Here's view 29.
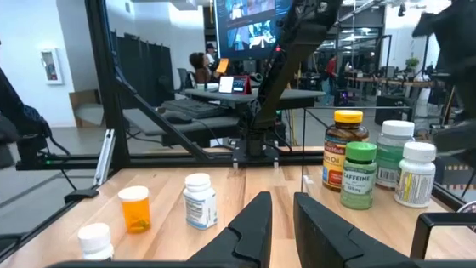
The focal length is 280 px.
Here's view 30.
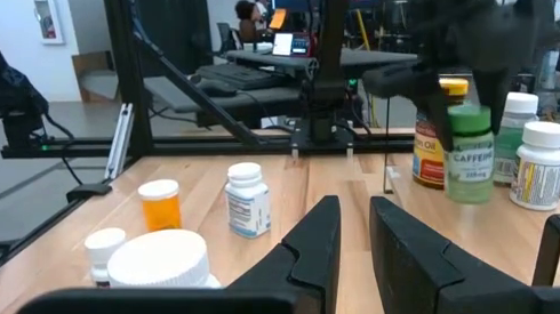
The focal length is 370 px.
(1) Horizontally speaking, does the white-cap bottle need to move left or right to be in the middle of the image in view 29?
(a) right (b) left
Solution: b
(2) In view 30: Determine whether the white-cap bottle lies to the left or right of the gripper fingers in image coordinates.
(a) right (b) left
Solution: b
